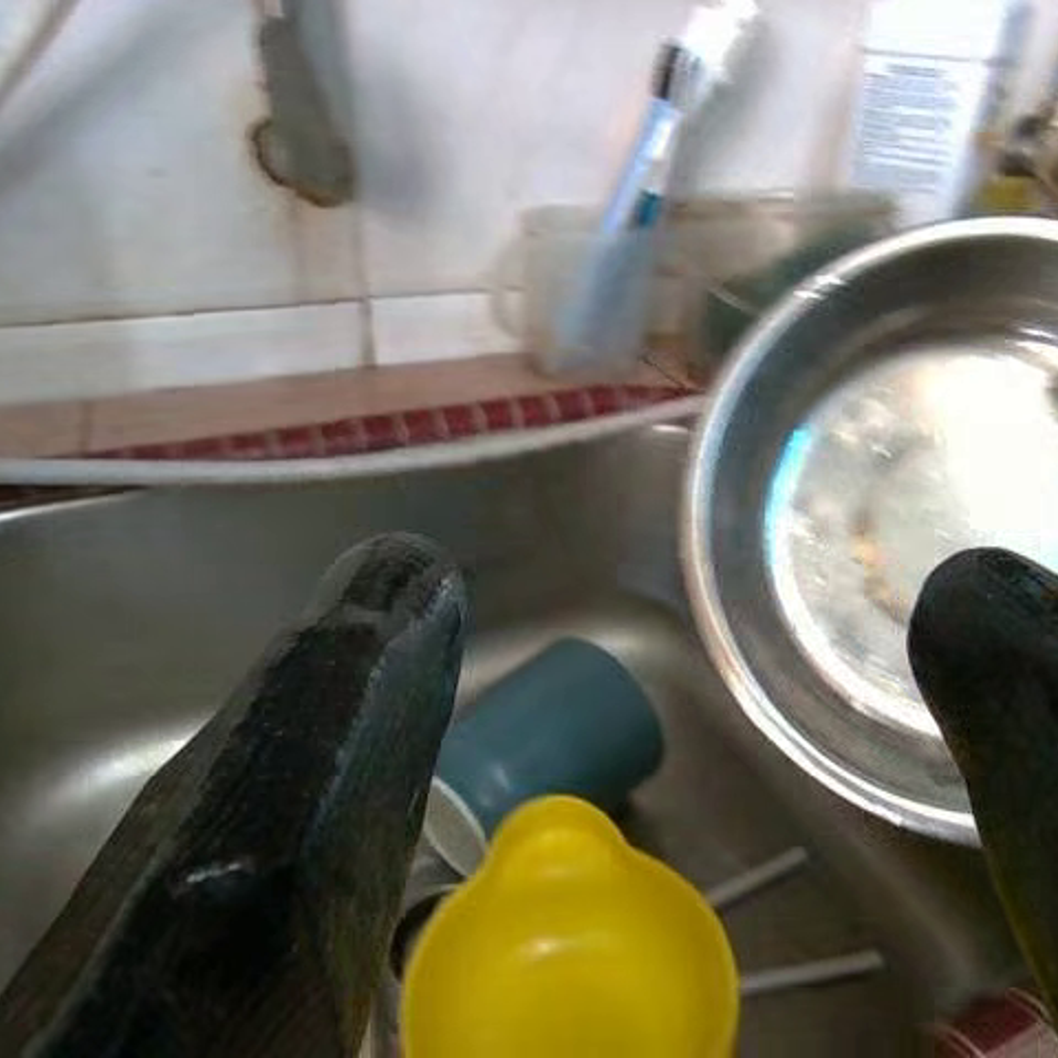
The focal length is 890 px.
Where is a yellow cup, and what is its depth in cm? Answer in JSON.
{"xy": [576, 948], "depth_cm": 31.0}
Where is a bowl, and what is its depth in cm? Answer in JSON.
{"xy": [948, 395], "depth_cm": 22.8}
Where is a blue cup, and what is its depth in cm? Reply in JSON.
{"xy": [565, 726], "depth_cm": 36.9}
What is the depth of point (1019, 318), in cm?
22.1
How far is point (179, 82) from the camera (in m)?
0.37
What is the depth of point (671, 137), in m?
0.40
